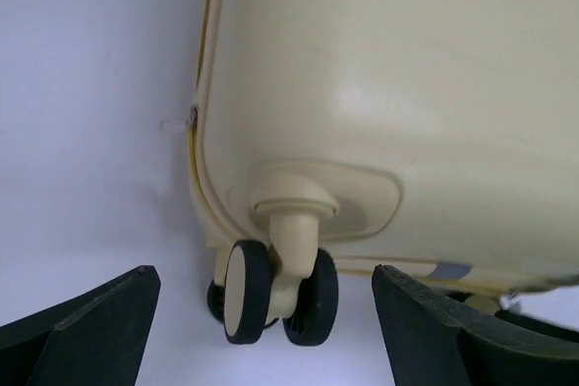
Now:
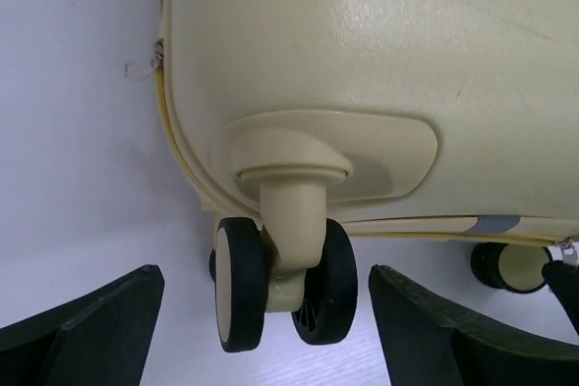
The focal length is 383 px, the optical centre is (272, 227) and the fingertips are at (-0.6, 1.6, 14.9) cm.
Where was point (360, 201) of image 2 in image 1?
[341, 238]
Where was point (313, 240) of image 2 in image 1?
[308, 256]
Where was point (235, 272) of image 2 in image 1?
[248, 277]
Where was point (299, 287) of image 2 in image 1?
[293, 295]
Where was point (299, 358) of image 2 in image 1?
out of view
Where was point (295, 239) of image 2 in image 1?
[295, 254]
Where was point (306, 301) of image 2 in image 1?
[297, 310]
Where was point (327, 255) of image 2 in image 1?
[317, 270]
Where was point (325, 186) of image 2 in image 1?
[318, 218]
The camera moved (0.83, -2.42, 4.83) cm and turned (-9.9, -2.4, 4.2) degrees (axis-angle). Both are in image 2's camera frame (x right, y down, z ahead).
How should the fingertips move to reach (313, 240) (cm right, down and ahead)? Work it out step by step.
Match in image 1: (308, 256)
Lens distortion: small
Corrected for the turn = (308, 256) rotated by (9.9, 2.4, -4.2) degrees = (324, 186)
Parallax in y = 186 - 240 = -54 px
Pixels from centre = 186 - 227 = -41 px
Depth = (focal length * move down - pixels from centre * move ahead) / parallax = (383 * (-2.42) - (-41) * 4.83) / (-54) = (-926.86 - (-198.03)) / (-54) = -728.83 / (-54) = 13.5 cm
Right of the camera = (x - centre x) * depth / focal length = (313 - 272) * 13.5 / 383 = 1.4 cm
Down from the camera = (y - centre y) * depth / focal length = (240 - 227) * 13.5 / 383 = 0.5 cm
From the fingertips = (right, down, depth) - fingertips = (1.4, 0.5, 13.5) - (-0.6, 1.6, 14.9) = (2.0, -1.1, -1.4) cm
Between the fingers? no
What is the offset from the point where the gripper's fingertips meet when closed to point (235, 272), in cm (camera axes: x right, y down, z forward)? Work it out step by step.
Match in image 1: (248, 277)
Lens distortion: small
Corrected for the turn = (248, 277) rotated by (9.9, 2.4, -4.2) degrees = (265, 212)
Parallax in y = 212 - 272 = -60 px
Pixels from centre = 212 - 227 = -15 px
Depth = (focal length * move down - pixels from centre * move ahead) / parallax = (383 * (-2.42) - (-15) * 4.83) / (-60) = (-926.86 - (-72.45)) / (-60) = -854.41 / (-60) = 14.2 cm
Right of the camera = (x - centre x) * depth / focal length = (235 - 272) * 14.2 / 383 = -1.4 cm
Down from the camera = (y - centre y) * depth / focal length = (272 - 227) * 14.2 / 383 = 1.7 cm
From the fingertips = (right, down, depth) - fingertips = (-1.4, 1.7, 14.2) - (-0.6, 1.6, 14.9) = (-0.8, 0.1, -0.7) cm
Between the fingers? yes
